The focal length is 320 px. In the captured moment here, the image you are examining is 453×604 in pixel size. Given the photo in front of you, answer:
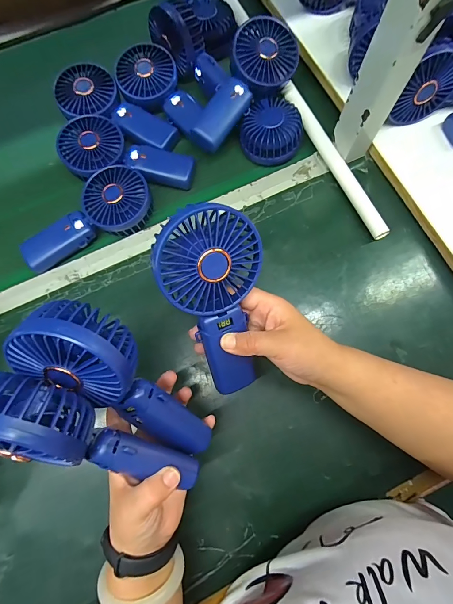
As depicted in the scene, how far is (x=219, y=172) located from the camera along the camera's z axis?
46.7 centimetres

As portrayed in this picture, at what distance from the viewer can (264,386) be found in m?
0.395

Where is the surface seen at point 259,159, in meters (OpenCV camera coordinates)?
(0.046, -0.200, 0.453)

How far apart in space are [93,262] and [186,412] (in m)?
0.253

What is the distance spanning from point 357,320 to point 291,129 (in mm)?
269

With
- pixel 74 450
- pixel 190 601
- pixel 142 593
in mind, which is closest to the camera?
pixel 74 450

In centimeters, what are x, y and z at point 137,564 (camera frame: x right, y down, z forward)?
(-7.6, 22.5, 27.5)

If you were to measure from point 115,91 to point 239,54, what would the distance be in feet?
0.589

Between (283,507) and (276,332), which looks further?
(283,507)

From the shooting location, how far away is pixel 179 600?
1.012ft

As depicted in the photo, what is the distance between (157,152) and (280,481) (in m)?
0.450

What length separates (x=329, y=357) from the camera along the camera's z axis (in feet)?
0.942

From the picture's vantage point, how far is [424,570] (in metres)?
0.195

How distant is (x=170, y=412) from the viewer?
27.4cm

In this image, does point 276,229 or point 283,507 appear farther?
point 276,229

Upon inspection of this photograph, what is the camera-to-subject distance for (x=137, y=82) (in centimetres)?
45.6

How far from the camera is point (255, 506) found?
0.361 meters

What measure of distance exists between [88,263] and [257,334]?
0.272 m

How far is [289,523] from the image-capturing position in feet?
1.168

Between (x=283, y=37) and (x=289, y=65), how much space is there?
0.108 ft

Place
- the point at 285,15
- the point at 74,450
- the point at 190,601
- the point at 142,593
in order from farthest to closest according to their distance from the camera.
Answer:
the point at 285,15 > the point at 190,601 > the point at 142,593 > the point at 74,450

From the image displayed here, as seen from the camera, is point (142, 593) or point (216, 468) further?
point (216, 468)

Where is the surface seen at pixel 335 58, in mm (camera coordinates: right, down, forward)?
(160, -359, 474)
